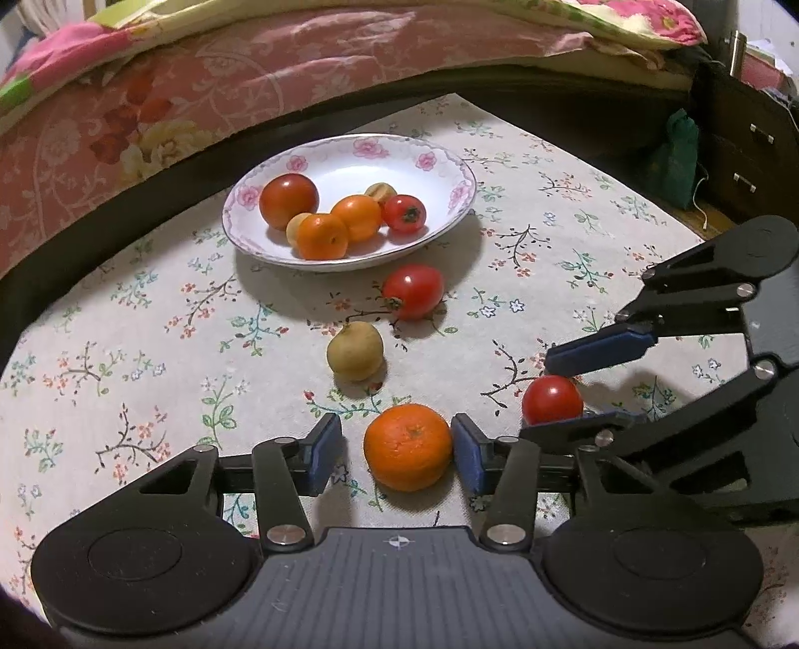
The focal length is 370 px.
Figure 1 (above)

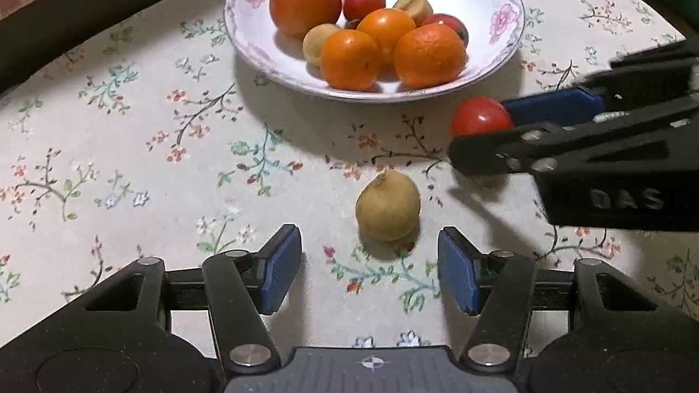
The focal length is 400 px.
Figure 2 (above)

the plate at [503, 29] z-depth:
8.9 in
